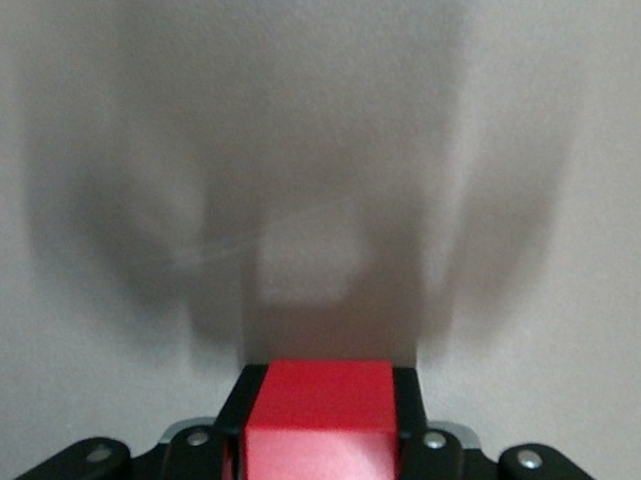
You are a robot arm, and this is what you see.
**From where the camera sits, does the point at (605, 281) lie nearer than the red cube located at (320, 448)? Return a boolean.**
False

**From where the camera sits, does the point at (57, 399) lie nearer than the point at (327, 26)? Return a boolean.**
False

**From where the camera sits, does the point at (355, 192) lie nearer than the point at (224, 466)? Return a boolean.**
False

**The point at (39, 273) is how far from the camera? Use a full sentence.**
Judging by eye, the point at (39, 273) is 15.8 centimeters from the camera.

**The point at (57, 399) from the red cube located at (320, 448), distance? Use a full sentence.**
The real-world distance between the point at (57, 399) and the red cube located at (320, 448) is approximately 9.5 centimeters.

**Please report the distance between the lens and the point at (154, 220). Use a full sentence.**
The image puts the point at (154, 220) at a depth of 15.1 centimeters.

